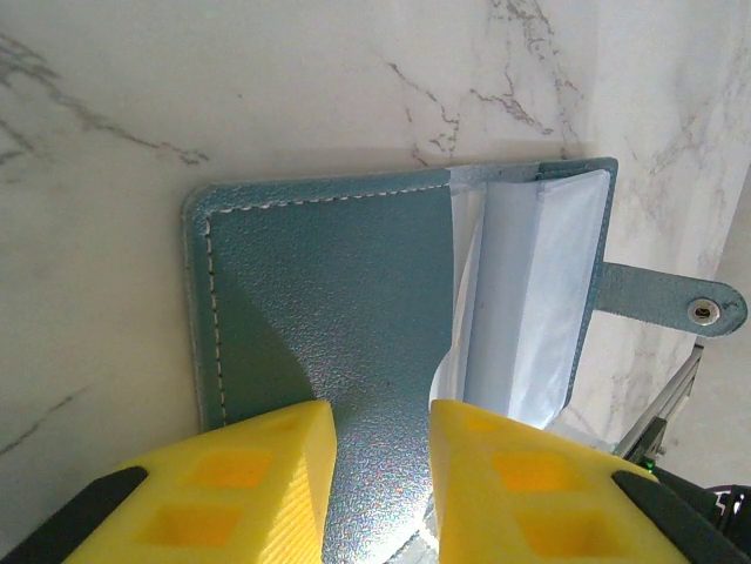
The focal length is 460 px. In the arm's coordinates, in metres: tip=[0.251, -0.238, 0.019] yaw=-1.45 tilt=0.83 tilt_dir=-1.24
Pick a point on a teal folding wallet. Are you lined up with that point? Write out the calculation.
Teal folding wallet: pixel (329, 295)
Where the gripper would land if lowered vertically: (353, 408)
Gap right in the picture ≈ -0.005 m
Gap up in the picture ≈ 0.028 m
Picture right, in the arm's axes = (cos(yaw), sin(yaw)) = (cos(-1.45), sin(-1.45)) = (0.121, -0.993)
Picture up, in the arm's axes = (-sin(yaw), cos(yaw)) = (0.993, 0.121)
Move = gap right · picture right + gap up · picture up = -0.005 · (0.121, -0.993) + 0.028 · (0.993, 0.121) = (0.027, 0.008) m
Target = tip + move = (0.251, -0.238) + (0.027, 0.008) = (0.278, -0.230) m
Length of the move = √(0.027² + 0.008²) = 0.028 m
Lined up (within 0.02 m)? 0.028 ≥ 0.02, so no
